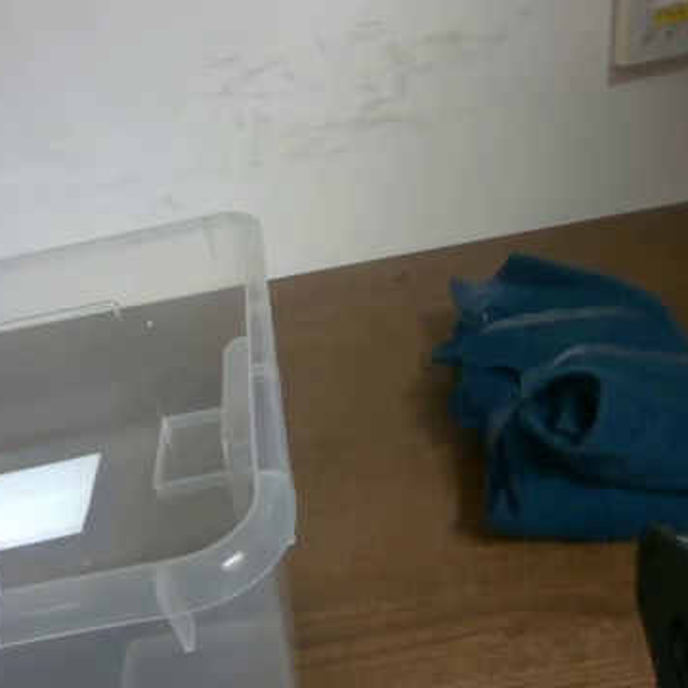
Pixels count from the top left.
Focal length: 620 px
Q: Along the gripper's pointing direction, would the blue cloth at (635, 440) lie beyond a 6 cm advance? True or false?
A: true
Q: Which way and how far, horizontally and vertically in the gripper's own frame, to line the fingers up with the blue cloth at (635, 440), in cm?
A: right 14.6 cm, then down 7.6 cm
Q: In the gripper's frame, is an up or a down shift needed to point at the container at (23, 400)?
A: down
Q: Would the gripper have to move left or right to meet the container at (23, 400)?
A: left
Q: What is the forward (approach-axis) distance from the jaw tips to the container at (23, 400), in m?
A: about 0.295 m
